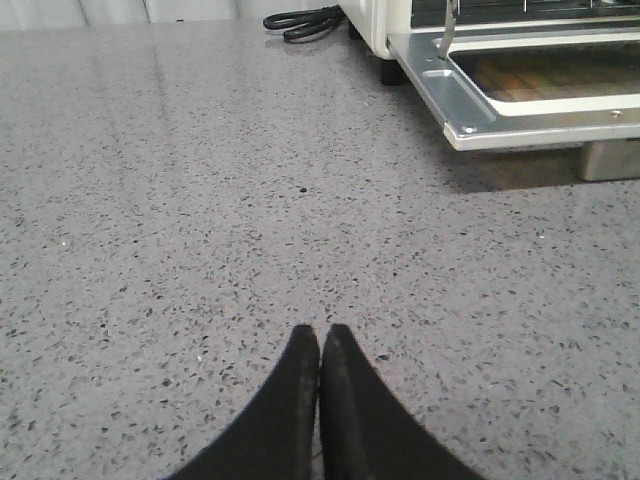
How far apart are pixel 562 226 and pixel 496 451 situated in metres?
0.12

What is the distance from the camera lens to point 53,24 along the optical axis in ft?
1.97

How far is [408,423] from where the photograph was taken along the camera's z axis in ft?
0.24

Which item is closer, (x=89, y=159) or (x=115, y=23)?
(x=89, y=159)

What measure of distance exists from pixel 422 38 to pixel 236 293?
0.24 metres

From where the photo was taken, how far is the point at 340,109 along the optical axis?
356 mm

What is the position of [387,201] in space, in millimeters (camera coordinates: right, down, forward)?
(34, -10, 252)

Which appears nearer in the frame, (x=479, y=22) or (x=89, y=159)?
(x=89, y=159)

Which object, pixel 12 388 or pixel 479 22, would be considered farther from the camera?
pixel 479 22

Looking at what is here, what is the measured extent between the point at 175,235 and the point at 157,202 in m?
0.04

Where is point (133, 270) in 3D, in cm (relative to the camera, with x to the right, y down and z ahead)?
(-8.1, 2.2, 21.5)

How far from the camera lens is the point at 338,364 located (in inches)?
3.59

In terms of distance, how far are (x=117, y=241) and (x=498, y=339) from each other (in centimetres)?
17.2

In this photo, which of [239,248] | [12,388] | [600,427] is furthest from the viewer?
[239,248]

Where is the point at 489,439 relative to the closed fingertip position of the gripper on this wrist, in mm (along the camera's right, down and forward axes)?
(50, 31, 29)

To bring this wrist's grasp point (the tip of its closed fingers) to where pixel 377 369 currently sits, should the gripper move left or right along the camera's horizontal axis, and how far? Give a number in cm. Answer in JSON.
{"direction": "right", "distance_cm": 2.0}

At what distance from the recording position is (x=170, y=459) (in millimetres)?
145

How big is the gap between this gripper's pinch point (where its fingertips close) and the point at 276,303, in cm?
8.0

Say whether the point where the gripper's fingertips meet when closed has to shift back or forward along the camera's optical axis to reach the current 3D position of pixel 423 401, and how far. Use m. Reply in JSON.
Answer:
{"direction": "forward", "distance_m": 0.040}

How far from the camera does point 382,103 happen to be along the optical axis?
363 millimetres

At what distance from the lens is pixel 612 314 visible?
18.3 centimetres

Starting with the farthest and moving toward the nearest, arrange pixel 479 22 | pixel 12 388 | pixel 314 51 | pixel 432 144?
pixel 314 51, pixel 479 22, pixel 432 144, pixel 12 388

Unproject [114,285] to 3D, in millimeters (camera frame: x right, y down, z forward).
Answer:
(-86, 27, 207)

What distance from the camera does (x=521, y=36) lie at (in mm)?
347

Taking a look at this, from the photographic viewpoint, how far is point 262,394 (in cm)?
8.1

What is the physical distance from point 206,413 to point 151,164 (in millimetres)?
182

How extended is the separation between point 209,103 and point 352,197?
175mm
